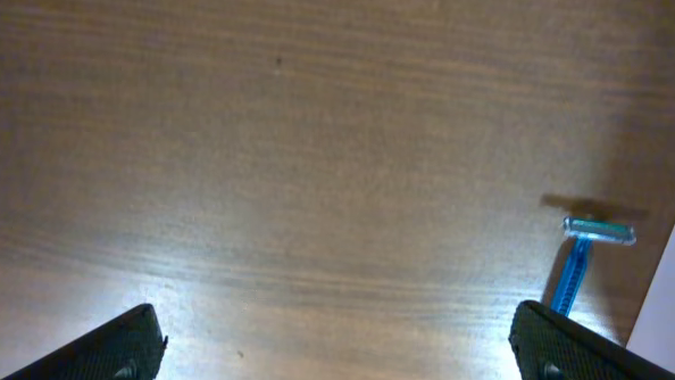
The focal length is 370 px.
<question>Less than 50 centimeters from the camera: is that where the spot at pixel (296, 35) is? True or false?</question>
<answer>True</answer>
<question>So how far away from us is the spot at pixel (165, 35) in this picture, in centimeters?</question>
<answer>24.9 centimeters</answer>
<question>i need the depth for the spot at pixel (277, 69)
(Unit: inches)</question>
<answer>9.7 inches</answer>
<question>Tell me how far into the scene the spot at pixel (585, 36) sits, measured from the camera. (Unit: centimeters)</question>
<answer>22.1 centimeters</answer>
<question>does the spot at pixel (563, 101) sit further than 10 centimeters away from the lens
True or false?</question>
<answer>True</answer>
